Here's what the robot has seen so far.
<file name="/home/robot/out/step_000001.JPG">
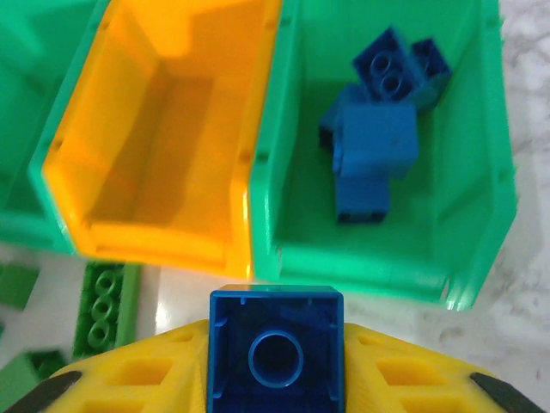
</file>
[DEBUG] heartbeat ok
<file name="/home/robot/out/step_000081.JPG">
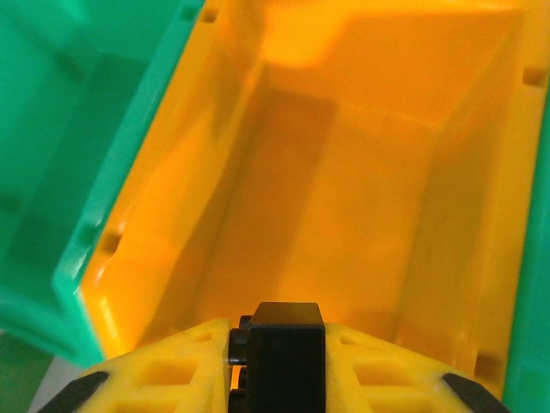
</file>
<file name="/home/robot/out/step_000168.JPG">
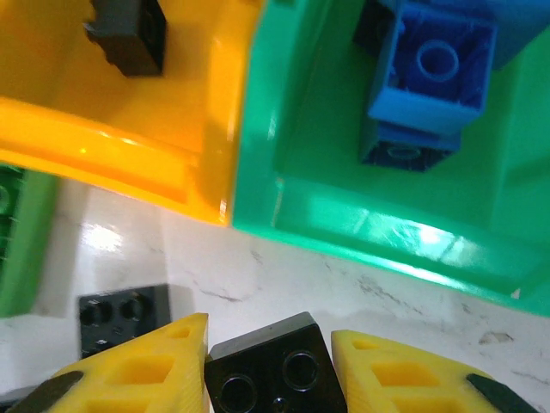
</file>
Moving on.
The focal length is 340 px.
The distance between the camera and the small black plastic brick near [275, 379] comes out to 79 mm.
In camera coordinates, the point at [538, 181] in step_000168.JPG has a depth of 134 mm.
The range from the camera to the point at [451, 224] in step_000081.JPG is 133 mm.
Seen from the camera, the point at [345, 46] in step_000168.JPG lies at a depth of 168 mm.
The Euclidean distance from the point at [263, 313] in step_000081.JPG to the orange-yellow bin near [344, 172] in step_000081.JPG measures 112 mm.
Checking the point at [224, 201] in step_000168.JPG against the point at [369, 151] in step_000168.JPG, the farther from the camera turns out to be the point at [369, 151] in step_000168.JPG.
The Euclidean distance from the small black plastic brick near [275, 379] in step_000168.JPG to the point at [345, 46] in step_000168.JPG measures 154 mm.
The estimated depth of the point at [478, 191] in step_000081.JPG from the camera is 115 mm.
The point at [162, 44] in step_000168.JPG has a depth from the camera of 165 mm.
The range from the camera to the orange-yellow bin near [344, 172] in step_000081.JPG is 183 mm.
